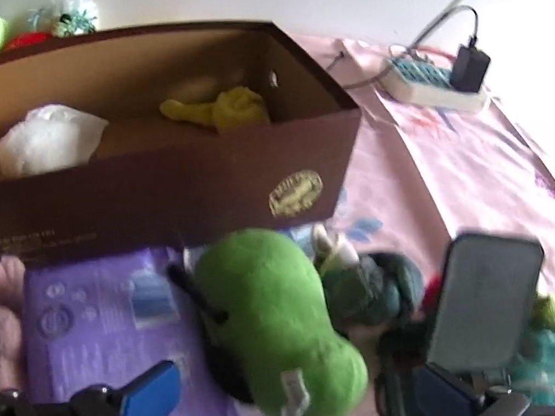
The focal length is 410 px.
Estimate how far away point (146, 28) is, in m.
0.329
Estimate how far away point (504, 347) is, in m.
0.226
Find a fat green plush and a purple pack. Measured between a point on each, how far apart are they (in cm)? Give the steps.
Fat green plush: pixel (284, 320), depth ≈ 20.2 cm
Purple pack: pixel (97, 320), depth ≈ 19.3 cm
Gap in the image plane ≈ 9.9 cm
Depth gap = 20.2 - 19.3 = 0.9 cm
Total distance = sqrt(gap in the image plane^2 + depth gap^2) = sqrt(9.9^2 + 0.9^2) = 9.9 cm
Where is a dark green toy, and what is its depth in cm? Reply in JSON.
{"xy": [372, 287], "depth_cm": 26.5}
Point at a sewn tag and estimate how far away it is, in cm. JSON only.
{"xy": [294, 390], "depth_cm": 18.0}
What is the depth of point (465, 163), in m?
0.471
